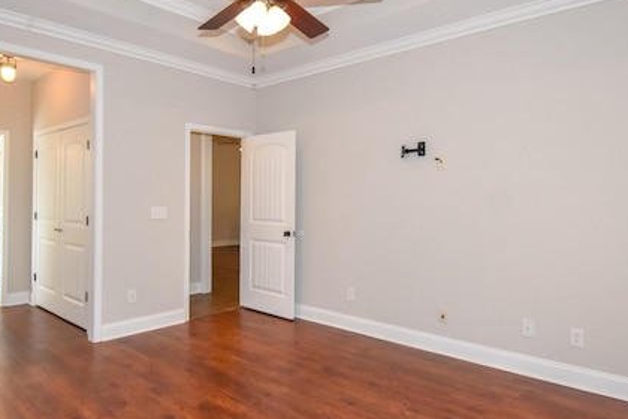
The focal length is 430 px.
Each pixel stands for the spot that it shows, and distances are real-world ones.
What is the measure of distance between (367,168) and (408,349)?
1.75 m

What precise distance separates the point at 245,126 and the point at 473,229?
9.57 feet

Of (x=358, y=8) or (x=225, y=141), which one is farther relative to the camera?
(x=225, y=141)

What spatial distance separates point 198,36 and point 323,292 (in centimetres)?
288

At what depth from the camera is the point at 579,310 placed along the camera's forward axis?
127 inches

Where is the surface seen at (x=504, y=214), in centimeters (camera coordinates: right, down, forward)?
(149, 4, 353)

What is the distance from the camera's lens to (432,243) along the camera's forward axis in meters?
3.89

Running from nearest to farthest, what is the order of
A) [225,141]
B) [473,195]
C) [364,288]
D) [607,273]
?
[607,273]
[473,195]
[364,288]
[225,141]

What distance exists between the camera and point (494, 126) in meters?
3.59

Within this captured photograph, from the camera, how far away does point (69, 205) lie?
4.40m

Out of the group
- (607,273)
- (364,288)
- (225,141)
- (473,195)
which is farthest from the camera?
(225,141)

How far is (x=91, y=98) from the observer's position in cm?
387

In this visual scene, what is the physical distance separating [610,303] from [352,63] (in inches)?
118

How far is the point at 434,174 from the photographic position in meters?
3.90

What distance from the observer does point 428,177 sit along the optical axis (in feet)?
12.9

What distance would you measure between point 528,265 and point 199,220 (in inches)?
167

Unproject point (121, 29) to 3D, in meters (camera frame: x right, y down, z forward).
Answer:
(-1.68, -1.57, 3.63)

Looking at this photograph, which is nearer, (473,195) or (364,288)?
(473,195)

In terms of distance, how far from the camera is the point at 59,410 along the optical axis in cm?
255

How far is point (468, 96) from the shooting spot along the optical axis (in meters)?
3.71

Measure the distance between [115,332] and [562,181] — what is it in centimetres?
399

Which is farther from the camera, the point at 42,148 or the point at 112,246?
the point at 42,148

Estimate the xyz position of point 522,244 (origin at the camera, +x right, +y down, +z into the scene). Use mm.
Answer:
(1591, 273, 3446)
